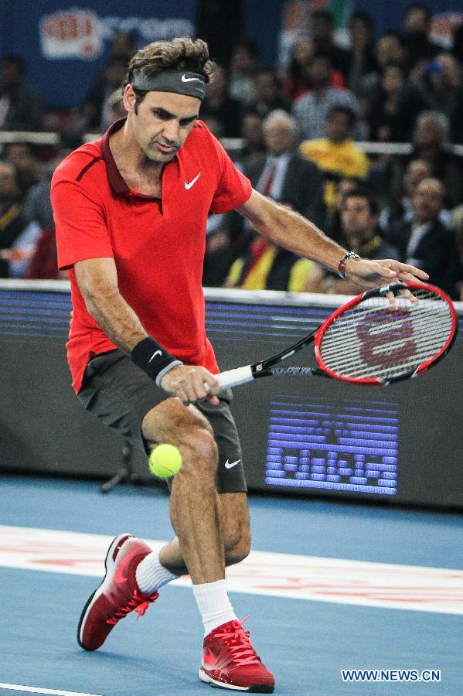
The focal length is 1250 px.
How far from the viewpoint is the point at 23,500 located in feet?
26.8

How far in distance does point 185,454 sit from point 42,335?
481 cm

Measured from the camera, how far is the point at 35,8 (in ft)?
59.9

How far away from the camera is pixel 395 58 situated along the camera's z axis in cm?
1277

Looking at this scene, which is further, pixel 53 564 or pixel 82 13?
pixel 82 13

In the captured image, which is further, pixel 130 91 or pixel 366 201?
pixel 366 201

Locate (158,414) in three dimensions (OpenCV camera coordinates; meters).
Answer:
(-0.25, 0.22, 4.23)

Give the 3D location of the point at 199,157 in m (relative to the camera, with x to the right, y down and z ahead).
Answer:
(-0.12, -0.71, 4.67)

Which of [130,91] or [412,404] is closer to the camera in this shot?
[130,91]

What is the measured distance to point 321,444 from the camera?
8.12m

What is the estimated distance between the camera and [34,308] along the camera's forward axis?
8773 mm

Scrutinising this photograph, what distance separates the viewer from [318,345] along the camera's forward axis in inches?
177

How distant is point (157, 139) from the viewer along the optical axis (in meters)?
4.30

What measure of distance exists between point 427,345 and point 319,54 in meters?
8.95

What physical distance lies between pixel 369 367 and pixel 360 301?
403mm

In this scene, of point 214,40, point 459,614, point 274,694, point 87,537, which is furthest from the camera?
point 214,40

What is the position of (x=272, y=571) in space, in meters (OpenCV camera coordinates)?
(0.21, 1.13, 6.35)

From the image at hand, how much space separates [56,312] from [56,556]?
2620 mm

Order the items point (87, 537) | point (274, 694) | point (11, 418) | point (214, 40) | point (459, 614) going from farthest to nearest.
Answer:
point (214, 40) > point (11, 418) > point (87, 537) > point (459, 614) > point (274, 694)

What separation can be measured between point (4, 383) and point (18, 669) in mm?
4751

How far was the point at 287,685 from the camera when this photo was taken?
4234 mm

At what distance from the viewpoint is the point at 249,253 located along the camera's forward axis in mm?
9945

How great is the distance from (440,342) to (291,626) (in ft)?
4.53
